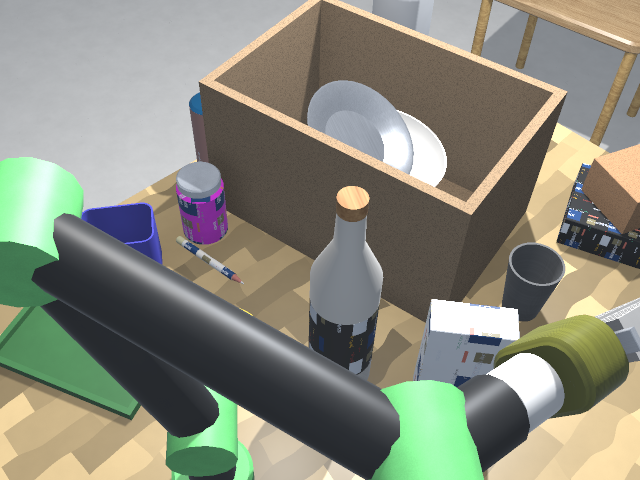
> How far from the camera would you say the plate at (362, 122) is?
about 1.006 m
> How far from the camera would you say the point at (430, 354) is?
about 0.773 m
> How far from the camera would you say the box at (463, 340) is?
about 0.746 m
> How far from the camera would you say the bottle at (346, 289) is?
about 0.721 m
> How far from the camera would you say the point at (431, 369) is?
about 0.795 m
> How far from the camera would you say the cup at (535, 270) is?
about 0.939 m
> Along the viewing direction, how far away is the point at (334, 92)?
about 0.983 m
> the depth at the point at (181, 429)?
about 0.640 m
